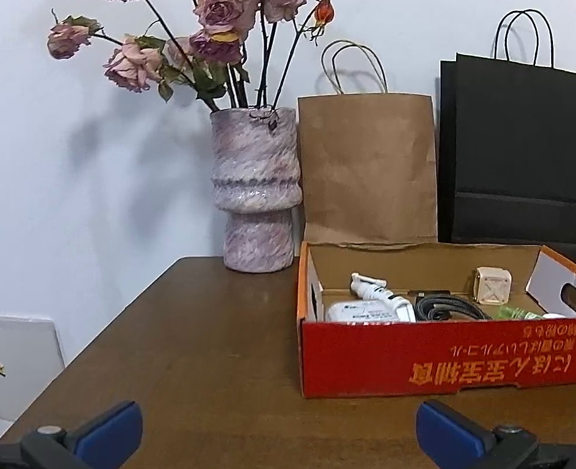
Operator: Depth estimate for the spot at pixel (498, 453), please.
1) 8 centimeters 2) 15 centimeters
Robot: 1) 8 centimeters
Operator: Estimate the distance from the camera to the spot at pixel (181, 403).
1) 21 centimeters 2) 14 centimeters 3) 9 centimeters 4) 32 centimeters
Robot: 4) 32 centimeters
Operator: Which has the lower depth value, the spot at pixel (196, 468) or the spot at pixel (363, 276)?
1) the spot at pixel (363, 276) 2) the spot at pixel (196, 468)
Robot: 2) the spot at pixel (196, 468)
Operator: Estimate the distance from the camera to the spot at pixel (447, 223).
1) 189 centimeters 2) 60 centimeters 3) 107 centimeters 4) 335 centimeters
Robot: 2) 60 centimeters
Operator: Estimate how far from the lens the spot at pixel (533, 233) is.
1) 96 centimeters 2) 56 centimeters
Robot: 2) 56 centimeters
Operator: I want to know how far the spot at pixel (249, 206) is from the camera.
1) 96 centimeters 2) 59 centimeters
Robot: 2) 59 centimeters
